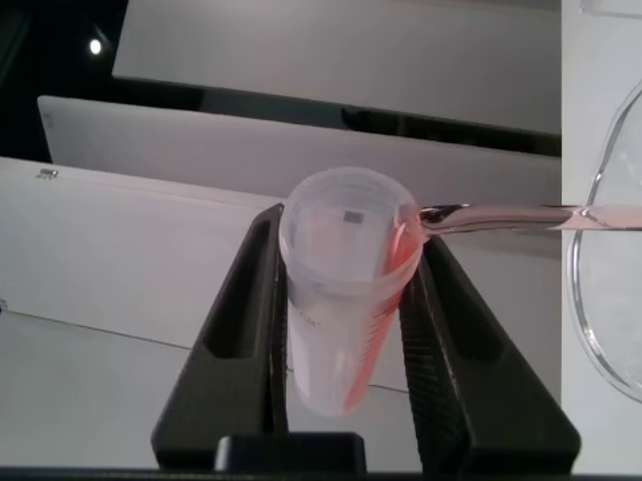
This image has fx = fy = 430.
How far does point 254,190 lie from the point of view of this shot? Reply in plain English. -> Around 111.3 centimeters.
From where this photo was taken, how far away is point 547,449? Reply in plain English. -> 6.5 centimeters or so.
what depth is point 150,255 at
Reply in plain English. -> About 96.6 centimeters from the camera.
Which is closer to where the photo was taken from, point 463,60 or point 377,138? Reply in plain English. -> Point 377,138 is in front.
What's the camera's distance to point 535,80? Reply in plain English. -> 142.4 centimeters, roughly.
Please report the distance between the lens and point 435,95. Reply in plain English. -> About 143.2 centimeters from the camera.
Say how far point 254,190 is from point 535,80. Reply in plain English. -> Roughly 99.5 centimeters in a straight line.
